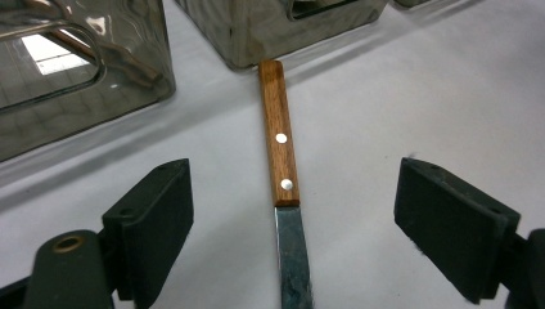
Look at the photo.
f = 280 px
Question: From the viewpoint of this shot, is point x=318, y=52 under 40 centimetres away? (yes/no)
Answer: yes

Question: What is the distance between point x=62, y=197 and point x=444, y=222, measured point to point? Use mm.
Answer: About 154 millimetres, straight-line.

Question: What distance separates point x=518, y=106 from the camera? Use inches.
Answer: It's 8.5 inches away.

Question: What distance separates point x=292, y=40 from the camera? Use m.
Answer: Maybe 0.187 metres.

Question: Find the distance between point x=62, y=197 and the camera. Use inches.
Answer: 5.1 inches or so.

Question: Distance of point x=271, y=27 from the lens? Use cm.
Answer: 16.4 centimetres or so.

